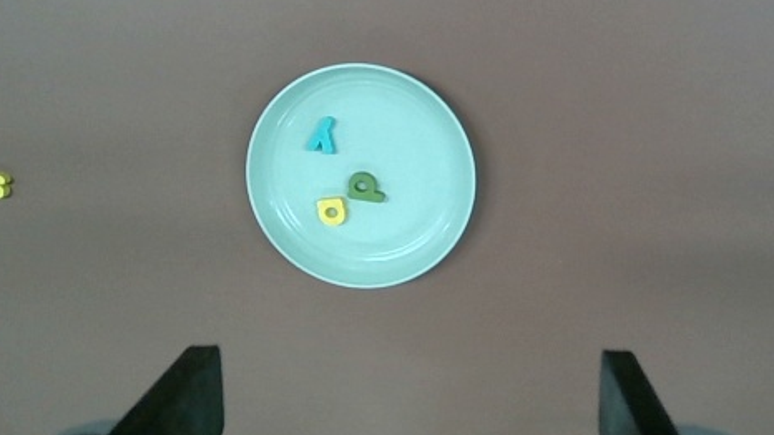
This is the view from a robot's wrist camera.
In the end effector frame, what up/down move lines me up with the pale mint-green plate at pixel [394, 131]? I need it in mm. A rough figure will do.
-> Up by 12 millimeters
I'm aiming for the pale mint-green plate: left or right from here?
1: left
2: right
-> 1
tcp to the pale mint-green plate along the approach axis, how far
1: 236 millimeters
2: 403 millimeters
3: 139 millimeters
4: 81 millimeters
-> 2
